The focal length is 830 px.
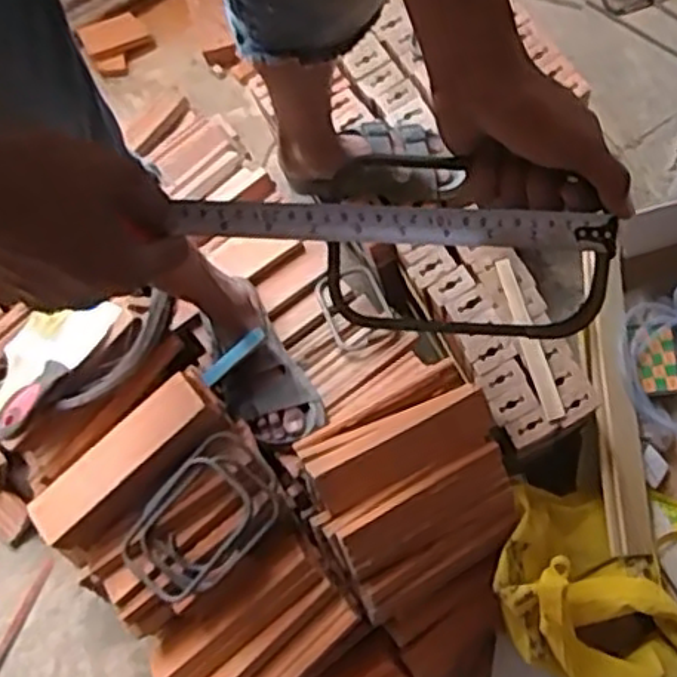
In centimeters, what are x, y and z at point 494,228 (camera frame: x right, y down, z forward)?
(9.1, -6.3, 47.3)

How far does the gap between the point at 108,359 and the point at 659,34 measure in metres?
1.098

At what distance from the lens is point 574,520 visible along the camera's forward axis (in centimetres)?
115.1

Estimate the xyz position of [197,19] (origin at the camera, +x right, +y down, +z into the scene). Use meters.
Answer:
(-0.242, -0.573, 1.582)

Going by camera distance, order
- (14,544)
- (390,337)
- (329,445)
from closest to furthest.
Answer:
1. (329,445)
2. (390,337)
3. (14,544)

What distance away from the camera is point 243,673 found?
1.024 m

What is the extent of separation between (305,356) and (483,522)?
34.3 centimetres

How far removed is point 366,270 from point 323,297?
3.19 inches

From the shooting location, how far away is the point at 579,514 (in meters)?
1.152

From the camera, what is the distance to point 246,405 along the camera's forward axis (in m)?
1.142

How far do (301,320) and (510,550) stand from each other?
17.20 inches

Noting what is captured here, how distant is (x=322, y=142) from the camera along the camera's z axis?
3.625 ft

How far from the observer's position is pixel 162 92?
5.163 ft

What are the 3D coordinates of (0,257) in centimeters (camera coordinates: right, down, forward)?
(-15.0, -3.7, 41.1)

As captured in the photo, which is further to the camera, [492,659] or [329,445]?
[492,659]

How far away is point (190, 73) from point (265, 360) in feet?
2.282

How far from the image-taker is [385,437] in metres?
1.037

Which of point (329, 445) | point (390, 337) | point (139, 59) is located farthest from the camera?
point (139, 59)

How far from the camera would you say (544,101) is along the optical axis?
42.3cm

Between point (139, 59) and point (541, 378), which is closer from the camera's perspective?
point (541, 378)

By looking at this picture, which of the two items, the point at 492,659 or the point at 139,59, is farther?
the point at 139,59

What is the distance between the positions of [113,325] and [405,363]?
1.251ft

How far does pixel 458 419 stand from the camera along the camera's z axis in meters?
1.024
